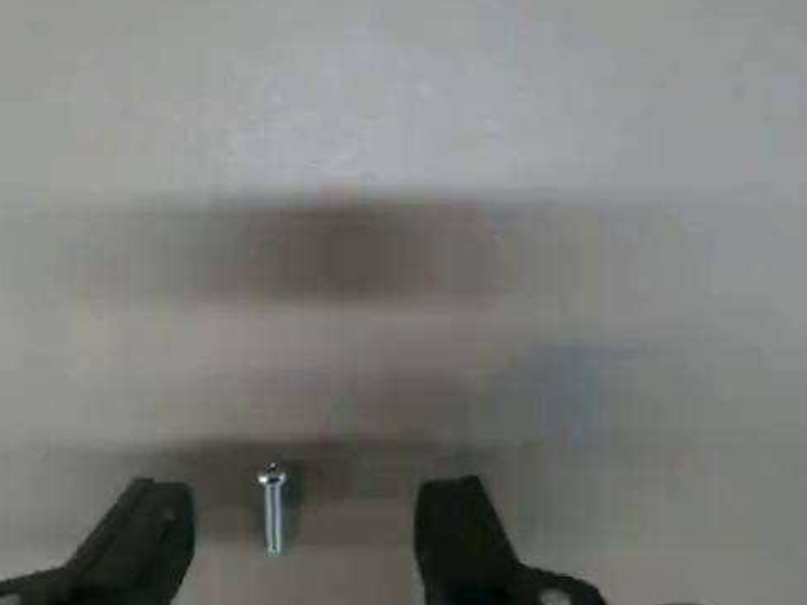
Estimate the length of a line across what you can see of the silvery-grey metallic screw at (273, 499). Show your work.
True size ≈ 2.9 cm
Edge pixels: (273, 463), (273, 554)
Apparent size = 554 − 463 = 91 px
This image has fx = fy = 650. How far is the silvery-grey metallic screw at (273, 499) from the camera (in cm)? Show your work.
Depth = focal length × true size / apparent size = 650 × 2.9 / 91 = 20.7 cm
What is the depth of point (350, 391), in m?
0.190
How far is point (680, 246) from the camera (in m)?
0.181
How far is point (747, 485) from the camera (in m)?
0.192
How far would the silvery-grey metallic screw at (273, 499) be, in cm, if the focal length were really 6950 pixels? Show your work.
Depth = focal length × true size / apparent size = 6950 × 2.9 / 91 = 221.5 cm
